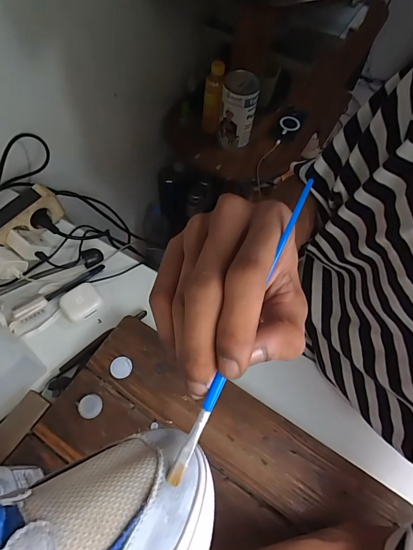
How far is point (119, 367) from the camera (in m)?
0.438
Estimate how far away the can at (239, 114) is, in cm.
86.5
